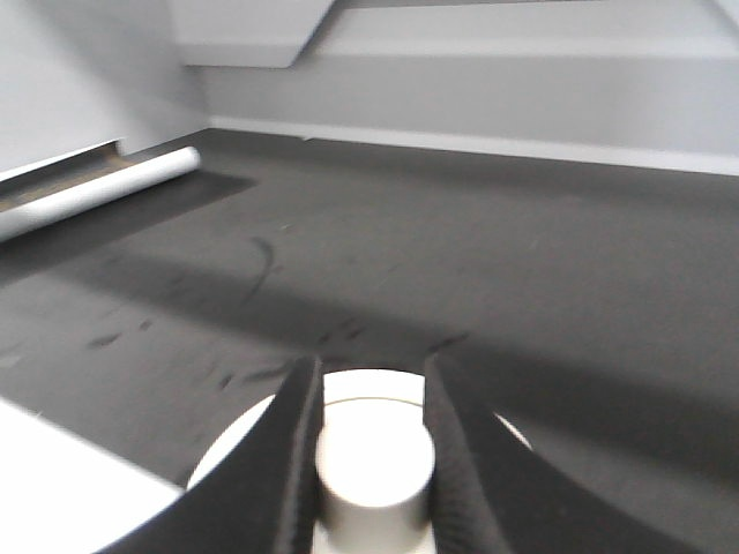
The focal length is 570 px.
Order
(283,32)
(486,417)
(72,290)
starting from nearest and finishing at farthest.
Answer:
(486,417)
(72,290)
(283,32)

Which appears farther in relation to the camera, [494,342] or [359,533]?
[494,342]

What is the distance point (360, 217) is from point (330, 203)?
70mm

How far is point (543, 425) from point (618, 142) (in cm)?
58.6

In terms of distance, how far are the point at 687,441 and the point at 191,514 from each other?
38.3cm

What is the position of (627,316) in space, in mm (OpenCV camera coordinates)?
(222, 51, 492)

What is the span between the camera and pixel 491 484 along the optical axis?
7.3 centimetres

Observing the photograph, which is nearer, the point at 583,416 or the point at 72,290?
the point at 583,416

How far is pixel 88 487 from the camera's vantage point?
13.09 inches

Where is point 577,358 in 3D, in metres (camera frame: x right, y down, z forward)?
(0.163, 0.079, 0.447)

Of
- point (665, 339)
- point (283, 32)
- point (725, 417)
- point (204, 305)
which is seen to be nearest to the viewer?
point (725, 417)

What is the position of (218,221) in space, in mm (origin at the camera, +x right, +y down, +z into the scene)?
(-195, -48, 747)

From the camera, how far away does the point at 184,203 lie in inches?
31.99

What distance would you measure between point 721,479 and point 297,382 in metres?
0.337

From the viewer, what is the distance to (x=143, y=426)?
0.406 metres

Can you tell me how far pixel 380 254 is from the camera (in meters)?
0.628

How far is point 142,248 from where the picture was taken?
680 millimetres

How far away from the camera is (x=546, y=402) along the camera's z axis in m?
0.405

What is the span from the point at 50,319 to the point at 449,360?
38.0 cm

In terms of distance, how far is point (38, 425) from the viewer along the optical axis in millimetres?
384

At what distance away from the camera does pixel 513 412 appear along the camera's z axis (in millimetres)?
397

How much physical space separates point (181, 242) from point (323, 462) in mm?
624

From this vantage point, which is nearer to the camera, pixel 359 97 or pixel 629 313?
pixel 629 313
